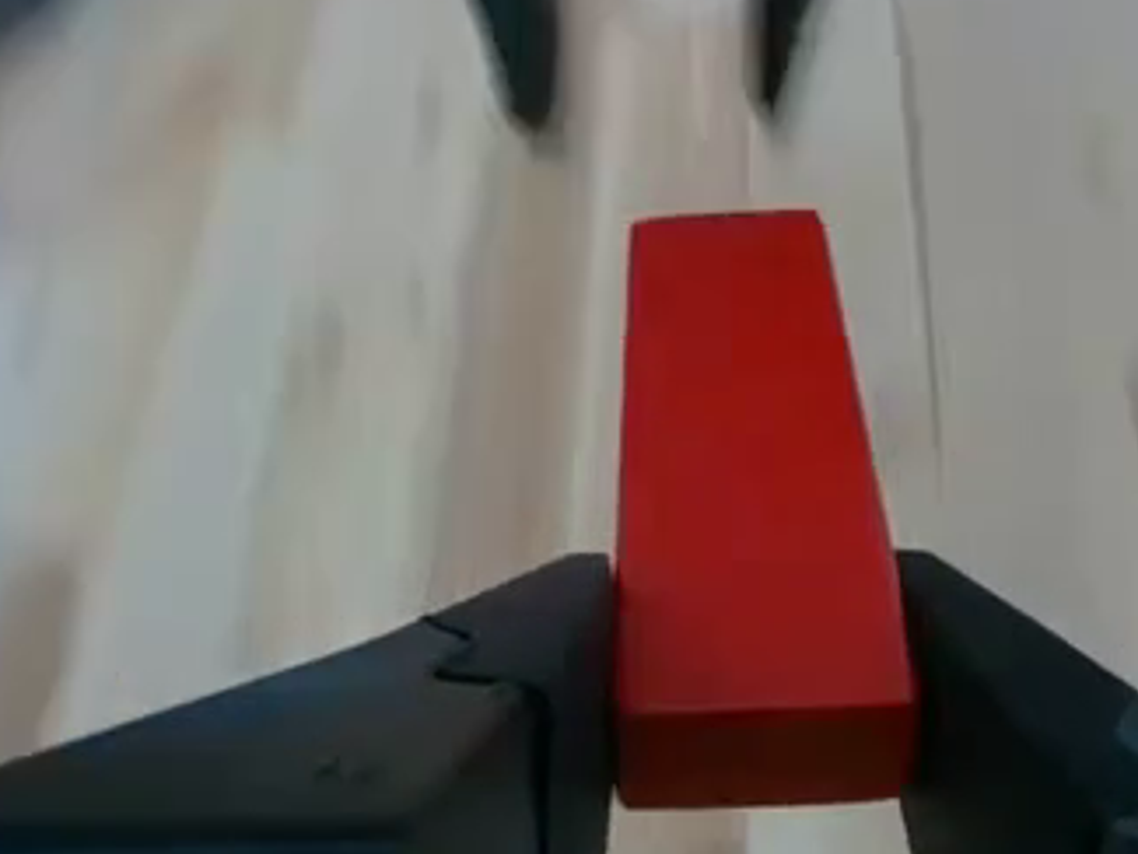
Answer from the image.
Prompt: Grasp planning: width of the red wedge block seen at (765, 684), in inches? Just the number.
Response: 0.9

